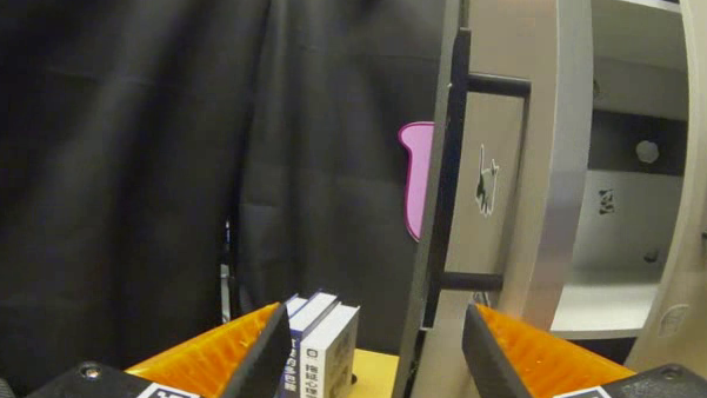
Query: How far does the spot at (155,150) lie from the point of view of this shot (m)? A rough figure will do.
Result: around 0.51 meters
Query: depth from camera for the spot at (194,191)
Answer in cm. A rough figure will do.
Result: around 60 centimeters
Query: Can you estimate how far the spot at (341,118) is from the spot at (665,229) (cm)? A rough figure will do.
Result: around 68 centimeters
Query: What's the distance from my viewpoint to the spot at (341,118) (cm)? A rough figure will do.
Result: around 73 centimeters
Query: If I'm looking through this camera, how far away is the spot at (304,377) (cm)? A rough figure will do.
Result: around 47 centimeters
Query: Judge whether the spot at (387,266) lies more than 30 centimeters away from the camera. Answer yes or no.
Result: yes
